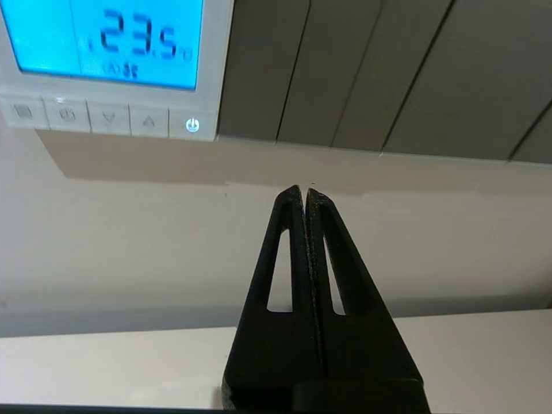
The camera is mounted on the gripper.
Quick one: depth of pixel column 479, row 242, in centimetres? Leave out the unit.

30.4

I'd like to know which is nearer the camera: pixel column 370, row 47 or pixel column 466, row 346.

pixel column 370, row 47

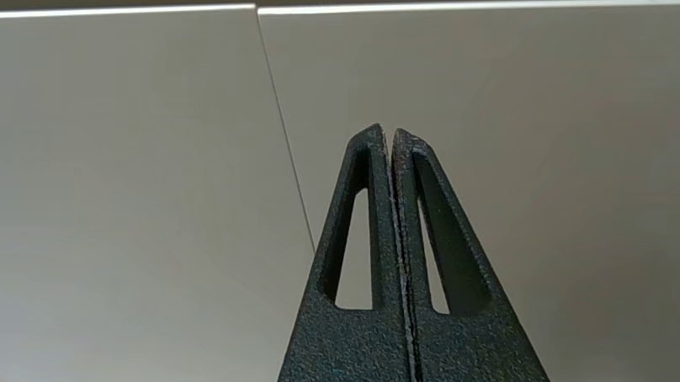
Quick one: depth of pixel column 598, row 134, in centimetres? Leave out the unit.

30.3

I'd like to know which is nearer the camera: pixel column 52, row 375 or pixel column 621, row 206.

pixel column 621, row 206

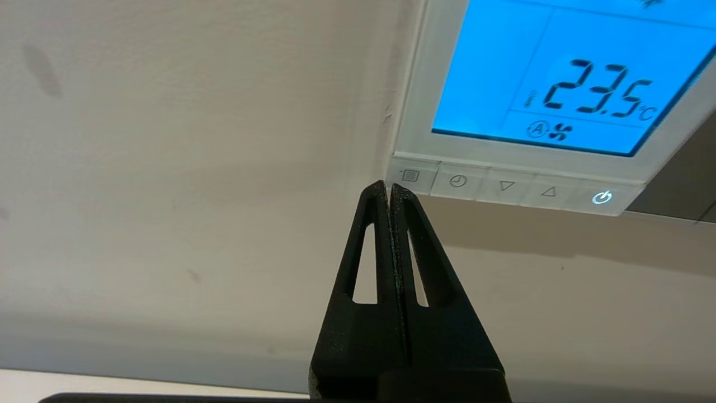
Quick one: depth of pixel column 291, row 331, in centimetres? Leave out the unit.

23.0

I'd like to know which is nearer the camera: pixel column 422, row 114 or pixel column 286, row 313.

pixel column 422, row 114

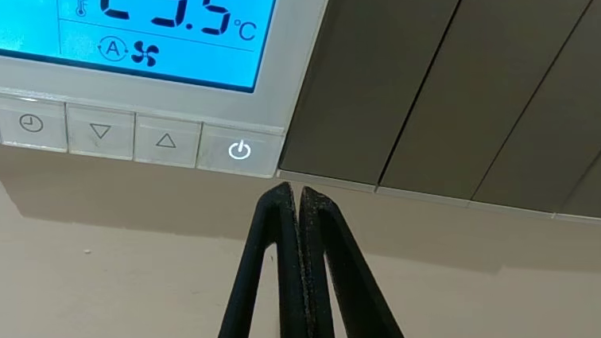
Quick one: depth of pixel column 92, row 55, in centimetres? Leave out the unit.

11.0

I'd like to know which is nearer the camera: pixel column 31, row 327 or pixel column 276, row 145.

pixel column 276, row 145

